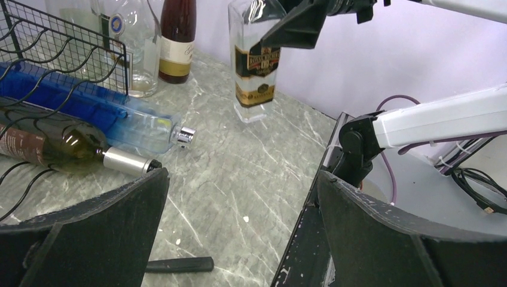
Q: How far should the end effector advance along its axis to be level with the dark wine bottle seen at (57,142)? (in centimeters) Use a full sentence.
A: The gripper's remaining advance to be level with the dark wine bottle seen at (57,142) is 11.8 centimeters.
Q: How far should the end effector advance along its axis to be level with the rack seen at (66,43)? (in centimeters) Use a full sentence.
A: The gripper's remaining advance to be level with the rack seen at (66,43) is 28.4 centimeters.
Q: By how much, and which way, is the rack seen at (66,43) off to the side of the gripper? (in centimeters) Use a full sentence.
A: The lateral move that lines the hand up with the rack seen at (66,43) is 28.3 centimeters left.
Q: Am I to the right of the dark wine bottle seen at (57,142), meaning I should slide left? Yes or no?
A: Yes.
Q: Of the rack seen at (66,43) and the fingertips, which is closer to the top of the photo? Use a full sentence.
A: The rack seen at (66,43) is closer to the top edge than the fingertips.
